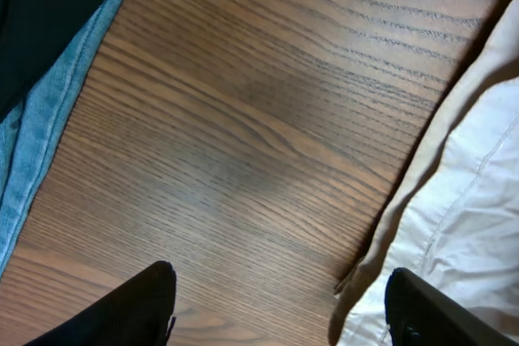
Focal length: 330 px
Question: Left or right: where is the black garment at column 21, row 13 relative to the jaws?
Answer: left

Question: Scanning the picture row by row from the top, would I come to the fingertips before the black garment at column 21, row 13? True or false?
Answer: False

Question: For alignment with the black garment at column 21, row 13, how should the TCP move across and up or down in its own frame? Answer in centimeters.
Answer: left: 13, then up: 7

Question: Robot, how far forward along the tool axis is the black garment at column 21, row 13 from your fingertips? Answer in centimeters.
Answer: 11

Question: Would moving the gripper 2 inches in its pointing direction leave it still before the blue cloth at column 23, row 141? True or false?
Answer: True

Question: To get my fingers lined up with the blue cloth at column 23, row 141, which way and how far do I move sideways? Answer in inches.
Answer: left: 6

